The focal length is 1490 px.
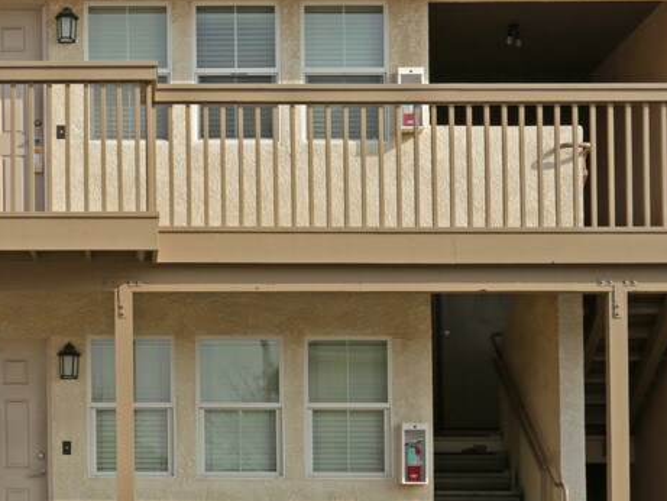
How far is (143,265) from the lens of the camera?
39.8 ft

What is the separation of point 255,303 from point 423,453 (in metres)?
1.99

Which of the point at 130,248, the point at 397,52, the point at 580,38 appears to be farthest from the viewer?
the point at 580,38

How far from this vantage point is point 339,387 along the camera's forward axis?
13.5 m

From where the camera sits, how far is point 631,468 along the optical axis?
15790mm

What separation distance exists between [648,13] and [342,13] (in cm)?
362

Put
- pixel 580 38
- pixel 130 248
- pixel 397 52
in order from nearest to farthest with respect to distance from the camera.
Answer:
pixel 130 248 < pixel 397 52 < pixel 580 38

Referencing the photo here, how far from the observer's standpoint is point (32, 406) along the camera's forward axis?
13.3 m

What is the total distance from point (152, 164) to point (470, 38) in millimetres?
5953

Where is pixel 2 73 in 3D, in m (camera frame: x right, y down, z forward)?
(-2.58, -1.38, 11.43)

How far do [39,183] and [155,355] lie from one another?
187 cm

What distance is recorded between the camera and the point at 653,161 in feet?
48.6

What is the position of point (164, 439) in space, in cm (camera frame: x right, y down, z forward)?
(-151, 169, 1325)

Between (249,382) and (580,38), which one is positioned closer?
(249,382)

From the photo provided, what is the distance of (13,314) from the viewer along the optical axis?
13.1 metres

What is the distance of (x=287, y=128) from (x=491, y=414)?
16.7 feet

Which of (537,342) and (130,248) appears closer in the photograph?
(130,248)

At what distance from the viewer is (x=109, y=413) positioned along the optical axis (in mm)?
13182

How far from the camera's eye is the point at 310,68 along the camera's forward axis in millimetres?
13543

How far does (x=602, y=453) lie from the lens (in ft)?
50.9

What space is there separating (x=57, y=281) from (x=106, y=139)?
4.23 feet

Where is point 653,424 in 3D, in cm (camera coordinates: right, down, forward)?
(318, 175, 1526)
